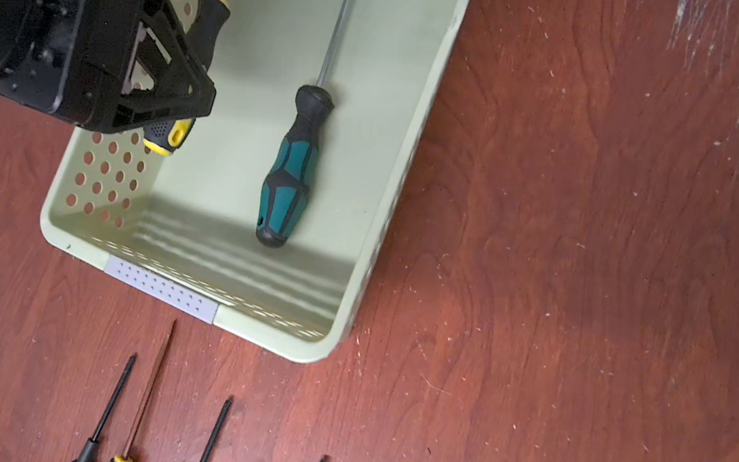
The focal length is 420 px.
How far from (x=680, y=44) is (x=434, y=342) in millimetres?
218

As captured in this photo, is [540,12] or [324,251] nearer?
[324,251]

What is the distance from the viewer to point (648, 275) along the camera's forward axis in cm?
27.2

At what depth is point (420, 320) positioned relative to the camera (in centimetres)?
27.6

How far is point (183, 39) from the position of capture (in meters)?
0.19

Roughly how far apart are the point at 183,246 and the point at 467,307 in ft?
0.67

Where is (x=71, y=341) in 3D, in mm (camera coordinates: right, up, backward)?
(-242, -84, -297)

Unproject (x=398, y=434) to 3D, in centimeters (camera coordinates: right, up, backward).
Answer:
(1.5, -11.7, -26.1)

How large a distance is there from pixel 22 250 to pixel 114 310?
0.12 metres

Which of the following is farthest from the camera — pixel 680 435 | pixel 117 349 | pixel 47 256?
pixel 47 256

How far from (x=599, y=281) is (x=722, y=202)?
0.235 ft

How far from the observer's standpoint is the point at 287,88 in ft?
1.06

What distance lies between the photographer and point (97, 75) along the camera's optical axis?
0.14 m

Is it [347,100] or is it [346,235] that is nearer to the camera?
[346,235]

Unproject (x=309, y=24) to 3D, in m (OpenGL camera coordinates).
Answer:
(-0.050, 0.148, -0.336)

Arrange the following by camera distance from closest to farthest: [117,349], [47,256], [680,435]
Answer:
[680,435] → [117,349] → [47,256]

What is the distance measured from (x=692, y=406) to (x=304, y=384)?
20.7cm

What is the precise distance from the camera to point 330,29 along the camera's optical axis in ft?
1.09

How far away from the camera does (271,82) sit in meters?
0.33

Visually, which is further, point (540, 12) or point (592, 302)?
point (540, 12)

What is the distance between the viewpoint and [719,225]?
0.28m

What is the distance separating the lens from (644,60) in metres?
0.30

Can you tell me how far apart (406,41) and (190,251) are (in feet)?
0.70
